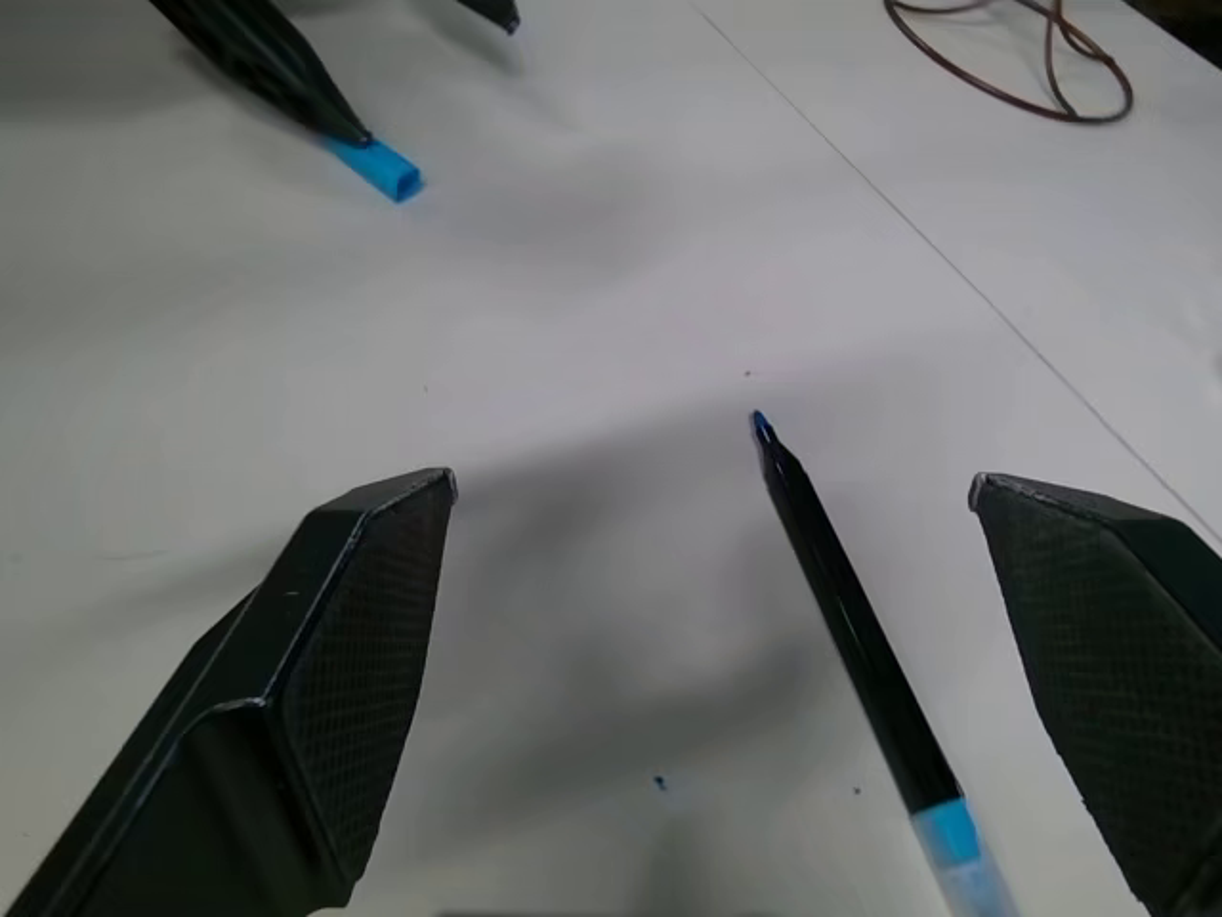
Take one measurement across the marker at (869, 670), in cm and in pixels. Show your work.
Real size ~ 1.2 cm
Edges: (851, 679), (896, 659)
Size in the image = sqrt((896 - 851)**2 + (679 - 659)**2) = 49 px
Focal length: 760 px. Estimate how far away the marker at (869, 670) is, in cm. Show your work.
Distance = focal length * real size / size in the image = 760 * 1.2 / 49 = 18.6 cm
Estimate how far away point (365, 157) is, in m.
0.239
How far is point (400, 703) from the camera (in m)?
0.081
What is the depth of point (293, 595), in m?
0.066
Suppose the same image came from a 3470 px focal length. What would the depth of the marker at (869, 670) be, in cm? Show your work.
Distance = focal length * real size / size in the image = 3470 * 1.2 / 49 = 85.0 cm
